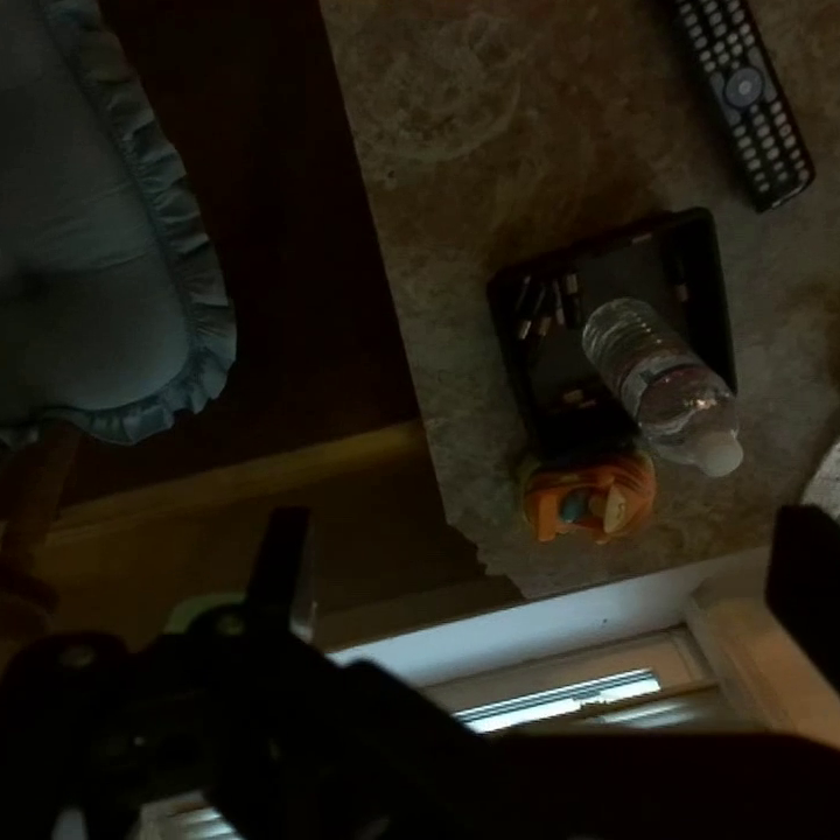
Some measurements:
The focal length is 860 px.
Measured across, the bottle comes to 5.7 cm.
